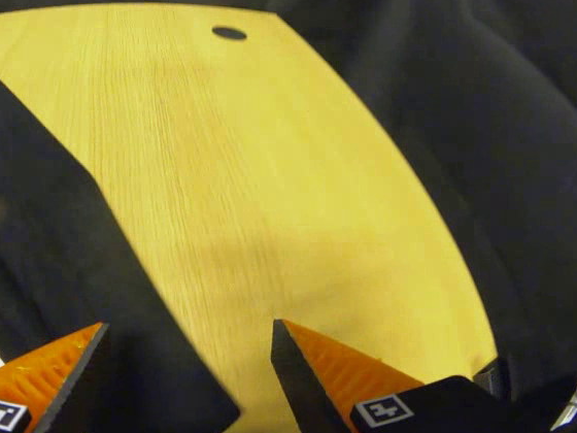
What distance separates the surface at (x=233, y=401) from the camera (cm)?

17.2 cm.

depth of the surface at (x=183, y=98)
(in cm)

32.2 cm.

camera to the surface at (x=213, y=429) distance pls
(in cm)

15.5 cm.

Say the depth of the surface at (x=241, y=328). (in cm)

20.3 cm.

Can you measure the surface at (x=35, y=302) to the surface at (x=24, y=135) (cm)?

17.0 cm.

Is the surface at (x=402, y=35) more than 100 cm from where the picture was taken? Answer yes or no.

No.

